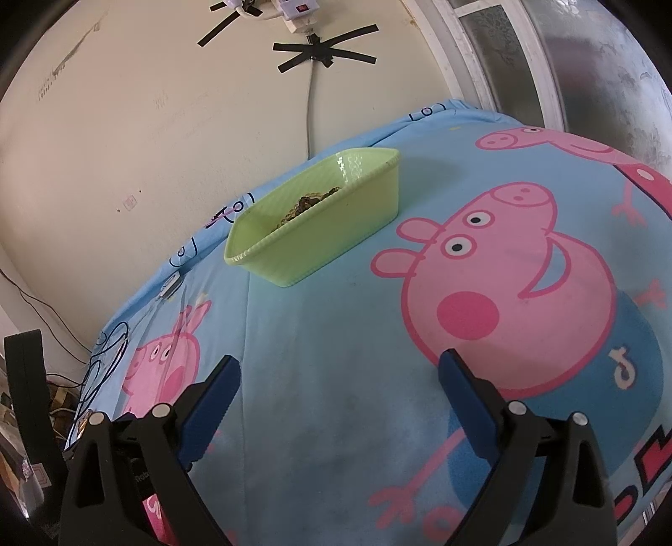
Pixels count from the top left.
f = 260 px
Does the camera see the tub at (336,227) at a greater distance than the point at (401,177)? Nope
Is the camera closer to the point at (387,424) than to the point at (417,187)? Yep
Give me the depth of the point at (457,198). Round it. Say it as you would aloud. Twenty centimetres
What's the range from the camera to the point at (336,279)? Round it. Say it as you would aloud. Twenty centimetres
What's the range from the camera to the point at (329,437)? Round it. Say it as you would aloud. Eleven centimetres
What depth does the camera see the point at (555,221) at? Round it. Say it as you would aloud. Thirteen centimetres
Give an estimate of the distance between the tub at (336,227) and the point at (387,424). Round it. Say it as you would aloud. Fourteen centimetres
